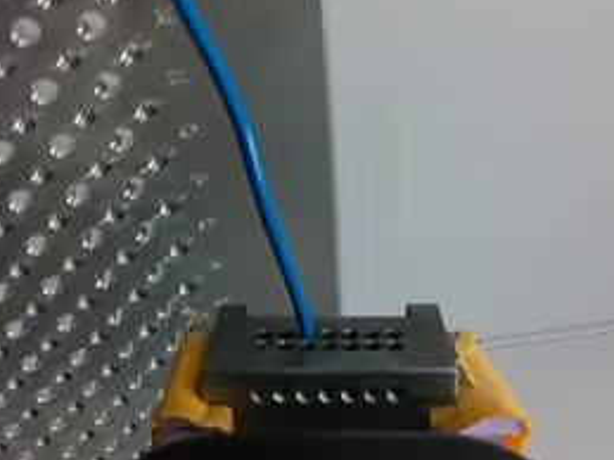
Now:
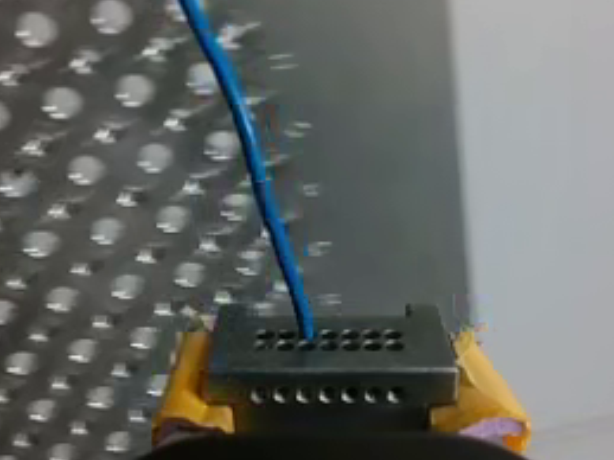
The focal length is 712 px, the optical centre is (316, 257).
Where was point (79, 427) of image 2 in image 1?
[0, 352]
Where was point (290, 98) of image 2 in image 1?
[178, 104]
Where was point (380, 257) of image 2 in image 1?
[258, 234]
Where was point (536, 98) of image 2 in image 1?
[397, 114]
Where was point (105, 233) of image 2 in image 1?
[18, 202]
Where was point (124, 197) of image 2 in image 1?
[34, 175]
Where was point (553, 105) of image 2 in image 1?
[411, 121]
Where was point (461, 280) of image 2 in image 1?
[327, 257]
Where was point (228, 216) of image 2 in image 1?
[126, 195]
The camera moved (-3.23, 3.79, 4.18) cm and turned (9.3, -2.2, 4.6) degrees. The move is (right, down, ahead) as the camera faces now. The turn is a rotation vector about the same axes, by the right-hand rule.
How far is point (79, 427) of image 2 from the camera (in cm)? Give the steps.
In image 1: (0, 352)
Lens distortion: small
Corrected for the turn = (0, 352) rotated by (-9.3, 2.2, -4.6) degrees = (34, 496)
Disparity in y = 496 - 427 = 69 px
Pixels from centre = 496 - 257 = 239 px
Depth = (focal length · move down - pixels from centre · move ahead) / disparity = (712 · 3.79 - 239 · 4.18) / 69 = (2698.48 - 999.02) / 69 = 1699.46 / 69 = 24.6 cm
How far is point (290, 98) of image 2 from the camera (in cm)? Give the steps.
In image 1: (178, 104)
Lens distortion: small
Corrected for the turn = (178, 104) rotated by (-9.3, 2.2, -4.6) degrees = (202, 232)
Disparity in y = 232 - 98 = 134 px
Pixels from centre = 232 - 257 = -25 px
Depth = (focal length · move down - pixels from centre · move ahead) / disparity = (712 · 3.79 - (-25) · 4.18) / 134 = (2698.48 - (-104.5)) / 134 = 2802.98 / 134 = 20.9 cm
